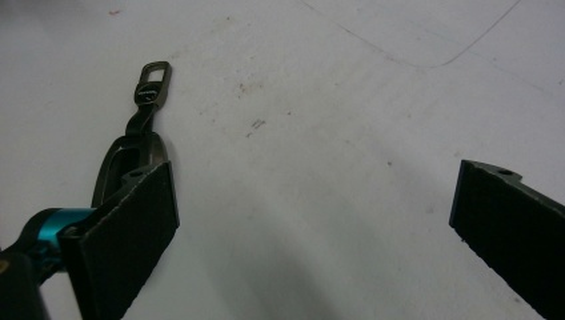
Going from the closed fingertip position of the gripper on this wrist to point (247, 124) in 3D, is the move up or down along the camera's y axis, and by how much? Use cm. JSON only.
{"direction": "up", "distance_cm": 2.9}

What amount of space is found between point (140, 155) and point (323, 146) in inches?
4.18

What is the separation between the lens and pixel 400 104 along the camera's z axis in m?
0.181

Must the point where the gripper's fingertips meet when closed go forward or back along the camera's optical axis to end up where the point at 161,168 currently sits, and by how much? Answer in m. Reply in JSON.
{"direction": "back", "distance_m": 0.023}

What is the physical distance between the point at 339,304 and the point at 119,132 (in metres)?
0.174

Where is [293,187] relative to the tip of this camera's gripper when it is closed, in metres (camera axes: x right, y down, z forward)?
(-0.002, 0.009, 0.052)

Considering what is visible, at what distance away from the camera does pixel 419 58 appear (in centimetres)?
19.6

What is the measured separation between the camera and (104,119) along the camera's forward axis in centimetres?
20.4

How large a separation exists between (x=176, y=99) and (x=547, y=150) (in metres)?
0.227

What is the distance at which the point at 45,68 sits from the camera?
23.7cm

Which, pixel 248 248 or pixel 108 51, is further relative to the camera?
pixel 108 51

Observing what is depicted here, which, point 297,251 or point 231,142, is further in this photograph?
point 231,142

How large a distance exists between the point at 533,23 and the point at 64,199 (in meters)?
0.330

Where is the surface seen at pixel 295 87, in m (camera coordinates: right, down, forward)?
(0.009, -0.049, 0.197)

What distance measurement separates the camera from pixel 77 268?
57mm

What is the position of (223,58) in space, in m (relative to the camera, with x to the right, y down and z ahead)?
(-0.044, -0.076, 0.218)

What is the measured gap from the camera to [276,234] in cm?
15.3

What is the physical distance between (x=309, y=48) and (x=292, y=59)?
1.6cm

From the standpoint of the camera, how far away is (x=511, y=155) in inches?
6.22

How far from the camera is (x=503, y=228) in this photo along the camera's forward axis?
7.4 centimetres

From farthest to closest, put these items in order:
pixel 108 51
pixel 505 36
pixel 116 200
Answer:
1. pixel 108 51
2. pixel 505 36
3. pixel 116 200

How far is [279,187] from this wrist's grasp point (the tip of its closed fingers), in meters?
0.055

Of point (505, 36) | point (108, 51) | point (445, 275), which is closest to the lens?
point (445, 275)

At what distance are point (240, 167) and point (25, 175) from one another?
14.6 centimetres

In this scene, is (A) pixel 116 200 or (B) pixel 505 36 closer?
(A) pixel 116 200

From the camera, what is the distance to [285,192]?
0.536 ft

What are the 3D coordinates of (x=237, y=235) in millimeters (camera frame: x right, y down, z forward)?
(-24, 41, 156)
